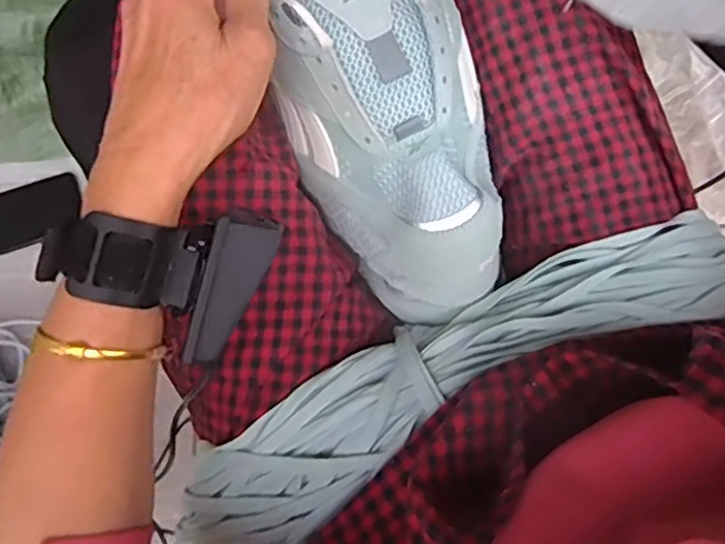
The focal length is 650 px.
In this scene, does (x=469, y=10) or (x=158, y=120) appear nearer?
(x=158, y=120)

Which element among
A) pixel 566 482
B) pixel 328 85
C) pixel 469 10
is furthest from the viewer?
pixel 469 10

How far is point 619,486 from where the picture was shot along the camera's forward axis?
0.841ft

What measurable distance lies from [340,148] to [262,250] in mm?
95

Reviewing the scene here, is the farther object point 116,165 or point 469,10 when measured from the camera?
point 469,10

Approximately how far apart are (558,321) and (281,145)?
0.185m

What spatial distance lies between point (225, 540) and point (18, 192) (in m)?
0.631

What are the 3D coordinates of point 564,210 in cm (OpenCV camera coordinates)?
(12.4, -3.9, 39.2)

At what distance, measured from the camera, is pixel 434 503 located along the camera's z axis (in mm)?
276

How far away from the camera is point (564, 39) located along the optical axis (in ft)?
1.185

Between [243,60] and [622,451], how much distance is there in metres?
0.227

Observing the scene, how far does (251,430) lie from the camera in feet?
1.197

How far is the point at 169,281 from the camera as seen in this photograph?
0.289 m

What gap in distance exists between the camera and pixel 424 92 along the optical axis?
13.56 inches

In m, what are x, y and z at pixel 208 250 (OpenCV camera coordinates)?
(-0.067, -0.010, 0.289)

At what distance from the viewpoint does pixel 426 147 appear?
0.347m

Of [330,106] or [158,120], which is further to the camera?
[330,106]

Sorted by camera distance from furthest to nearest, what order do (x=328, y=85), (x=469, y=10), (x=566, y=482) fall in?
1. (x=469, y=10)
2. (x=328, y=85)
3. (x=566, y=482)

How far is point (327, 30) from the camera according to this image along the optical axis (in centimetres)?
33.3

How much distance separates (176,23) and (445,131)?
0.501ft

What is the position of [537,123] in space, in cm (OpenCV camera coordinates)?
(10.4, -8.9, 37.6)

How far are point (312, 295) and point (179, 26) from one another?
0.520ft

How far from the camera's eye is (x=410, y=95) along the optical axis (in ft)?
1.125
